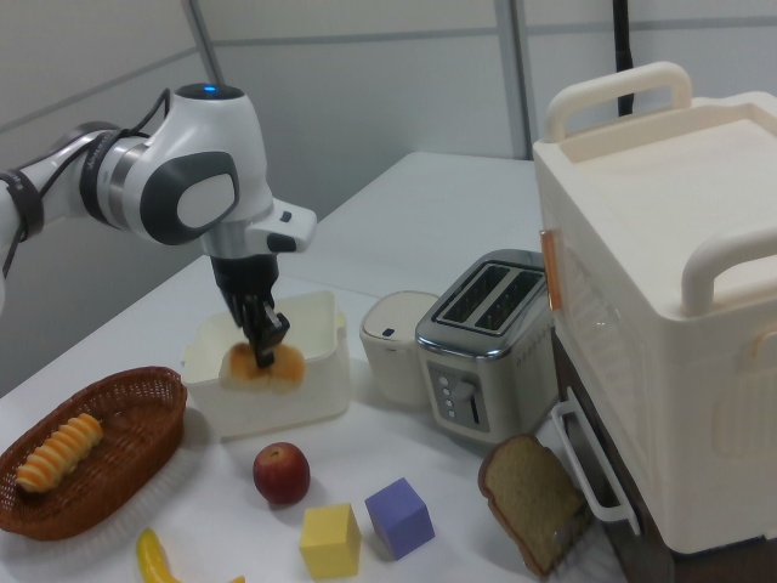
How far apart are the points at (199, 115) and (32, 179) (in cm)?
16.9
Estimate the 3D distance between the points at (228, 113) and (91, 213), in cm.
17.5
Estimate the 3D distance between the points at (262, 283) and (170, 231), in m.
0.165
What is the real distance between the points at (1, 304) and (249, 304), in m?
0.326
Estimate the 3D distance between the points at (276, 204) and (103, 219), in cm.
18.7
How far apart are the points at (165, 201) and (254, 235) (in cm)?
13.1
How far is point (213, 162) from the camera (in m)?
0.722
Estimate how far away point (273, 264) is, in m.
0.864
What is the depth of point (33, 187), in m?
0.702
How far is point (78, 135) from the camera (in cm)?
75.0
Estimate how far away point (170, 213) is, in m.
0.697
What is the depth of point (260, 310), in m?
0.865
